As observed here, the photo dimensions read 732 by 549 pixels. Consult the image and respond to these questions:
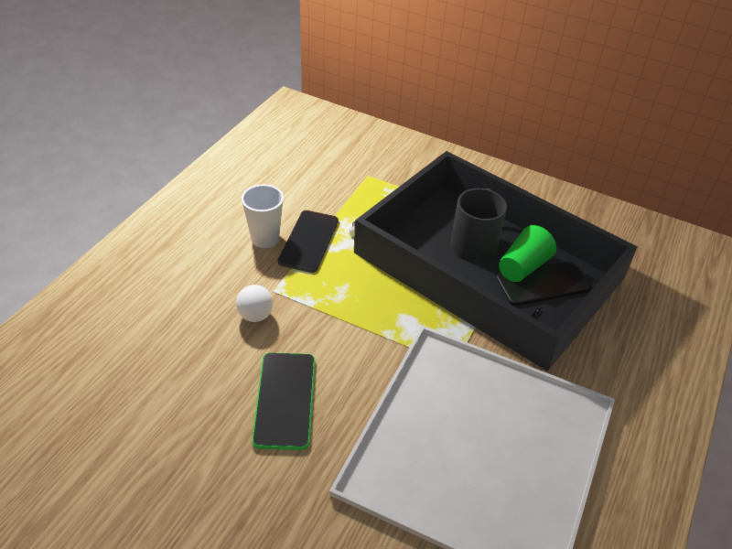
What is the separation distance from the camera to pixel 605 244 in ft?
4.05

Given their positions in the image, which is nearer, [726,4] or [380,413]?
[380,413]

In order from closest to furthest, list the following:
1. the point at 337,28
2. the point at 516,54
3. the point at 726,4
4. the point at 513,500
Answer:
the point at 513,500
the point at 726,4
the point at 516,54
the point at 337,28

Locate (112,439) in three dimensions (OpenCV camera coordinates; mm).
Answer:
(-341, 222, 1002)

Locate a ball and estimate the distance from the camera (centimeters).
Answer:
(254, 303), 112.0 centimeters

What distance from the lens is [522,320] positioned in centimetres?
109.1

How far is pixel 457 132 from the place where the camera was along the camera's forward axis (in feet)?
5.29

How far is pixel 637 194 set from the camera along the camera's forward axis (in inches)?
59.05

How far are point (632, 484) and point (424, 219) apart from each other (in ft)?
1.88

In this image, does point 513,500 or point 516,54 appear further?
point 516,54

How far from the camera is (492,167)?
146.6 cm

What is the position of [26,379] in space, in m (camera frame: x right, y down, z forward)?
(-0.484, 0.149, 1.064)

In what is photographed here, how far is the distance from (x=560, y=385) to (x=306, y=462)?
38.8cm

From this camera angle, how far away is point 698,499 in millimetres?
1684

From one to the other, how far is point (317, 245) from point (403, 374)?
0.30m

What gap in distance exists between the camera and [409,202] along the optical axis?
4.353ft

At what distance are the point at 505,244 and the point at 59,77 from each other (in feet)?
7.01

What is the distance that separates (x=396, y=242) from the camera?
1.19 metres
